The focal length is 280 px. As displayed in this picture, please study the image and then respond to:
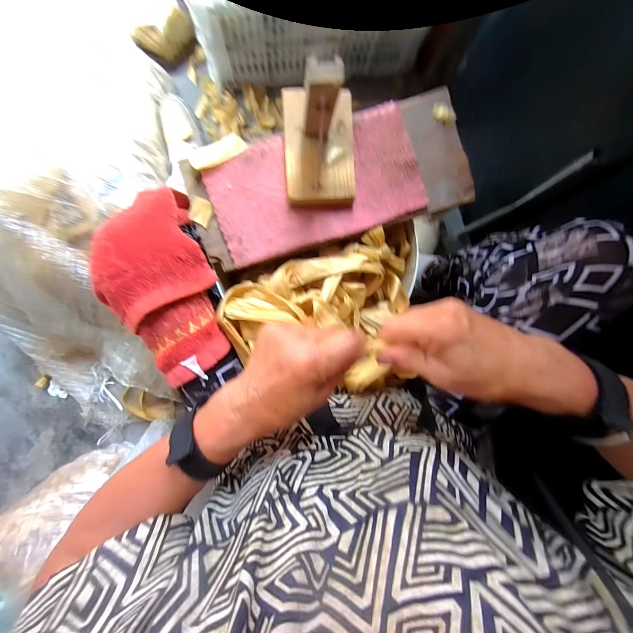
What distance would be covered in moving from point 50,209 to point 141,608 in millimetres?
591

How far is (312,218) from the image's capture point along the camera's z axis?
0.382 metres

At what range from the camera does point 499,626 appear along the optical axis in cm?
13.9

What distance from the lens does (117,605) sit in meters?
0.183

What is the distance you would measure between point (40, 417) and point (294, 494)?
77.3 centimetres

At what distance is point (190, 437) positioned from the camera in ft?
0.755

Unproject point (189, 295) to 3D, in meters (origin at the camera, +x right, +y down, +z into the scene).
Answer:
(-0.151, -0.024, 0.333)

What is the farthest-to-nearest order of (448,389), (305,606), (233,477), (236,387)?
(233,477) → (236,387) → (448,389) → (305,606)

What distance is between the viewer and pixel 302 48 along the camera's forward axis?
60.0 cm

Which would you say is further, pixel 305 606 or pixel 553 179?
pixel 553 179

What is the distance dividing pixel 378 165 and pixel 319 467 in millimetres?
382

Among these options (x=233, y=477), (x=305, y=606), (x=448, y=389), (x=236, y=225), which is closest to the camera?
(x=305, y=606)

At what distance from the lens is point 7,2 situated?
715mm

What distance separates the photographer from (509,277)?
0.354 m

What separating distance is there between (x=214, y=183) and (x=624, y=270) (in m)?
0.467

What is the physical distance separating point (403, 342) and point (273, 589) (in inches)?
7.18

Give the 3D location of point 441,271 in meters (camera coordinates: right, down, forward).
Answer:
(0.229, -0.082, 0.511)

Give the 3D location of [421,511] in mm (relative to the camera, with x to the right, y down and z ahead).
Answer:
(73, 136, 194)

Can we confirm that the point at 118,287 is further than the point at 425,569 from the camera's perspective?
Yes

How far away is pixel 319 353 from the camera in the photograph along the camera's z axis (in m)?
0.211

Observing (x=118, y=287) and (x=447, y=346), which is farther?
(x=118, y=287)

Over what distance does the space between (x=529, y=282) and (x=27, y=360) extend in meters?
0.968

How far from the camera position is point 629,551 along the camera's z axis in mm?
188
